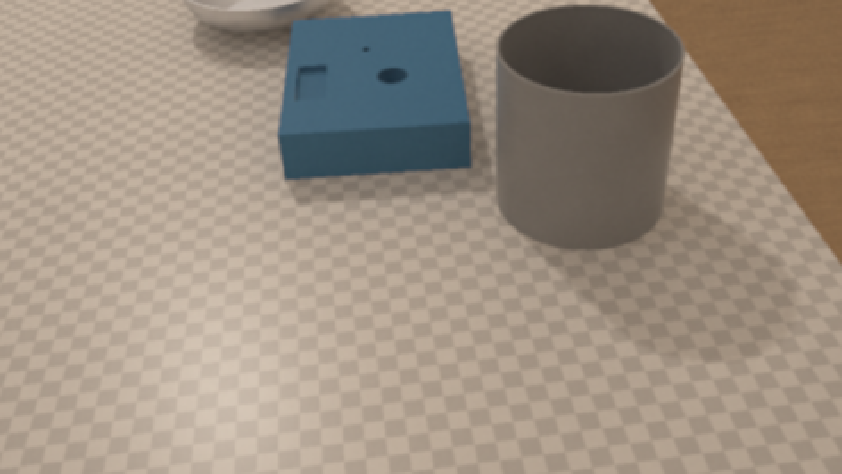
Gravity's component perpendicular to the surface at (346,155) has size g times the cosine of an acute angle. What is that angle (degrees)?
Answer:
90
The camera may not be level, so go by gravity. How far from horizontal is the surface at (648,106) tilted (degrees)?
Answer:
90
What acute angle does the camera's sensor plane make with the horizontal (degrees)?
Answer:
49
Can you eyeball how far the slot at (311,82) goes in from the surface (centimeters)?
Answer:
0.4
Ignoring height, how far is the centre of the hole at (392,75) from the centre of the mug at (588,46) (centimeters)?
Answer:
12.2
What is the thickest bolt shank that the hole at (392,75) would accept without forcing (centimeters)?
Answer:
1.7
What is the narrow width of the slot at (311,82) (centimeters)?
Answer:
1.7
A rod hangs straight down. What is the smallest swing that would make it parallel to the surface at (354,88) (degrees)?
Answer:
90
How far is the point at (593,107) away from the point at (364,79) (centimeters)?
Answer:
16.4
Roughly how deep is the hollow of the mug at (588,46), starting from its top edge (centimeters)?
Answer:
8.3
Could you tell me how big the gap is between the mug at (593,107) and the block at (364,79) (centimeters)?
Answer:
1.7
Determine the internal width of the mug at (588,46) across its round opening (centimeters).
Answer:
8.1
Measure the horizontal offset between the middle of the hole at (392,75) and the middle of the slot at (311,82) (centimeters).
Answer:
4.5
